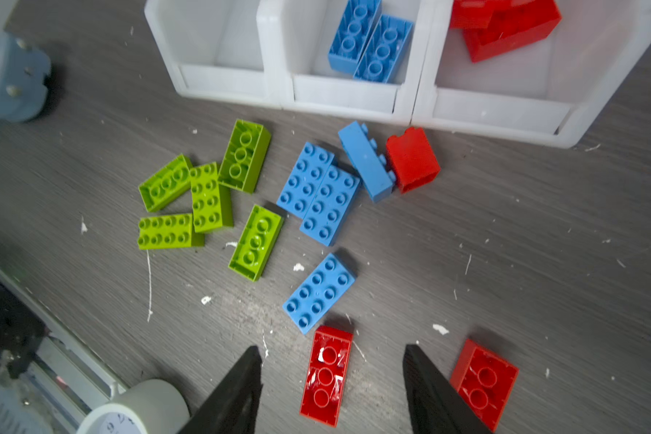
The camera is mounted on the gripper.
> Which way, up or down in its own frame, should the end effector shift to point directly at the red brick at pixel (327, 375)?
down
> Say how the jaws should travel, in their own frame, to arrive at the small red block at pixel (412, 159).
right: 6.6 cm, up: 3.7 cm, forward: 13.6 cm
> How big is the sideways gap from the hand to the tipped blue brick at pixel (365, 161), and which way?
right: 2.8 cm
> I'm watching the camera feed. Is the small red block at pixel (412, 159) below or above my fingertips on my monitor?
above
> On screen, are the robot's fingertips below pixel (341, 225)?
yes
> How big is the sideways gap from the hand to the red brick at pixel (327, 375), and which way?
left: 0.5 cm
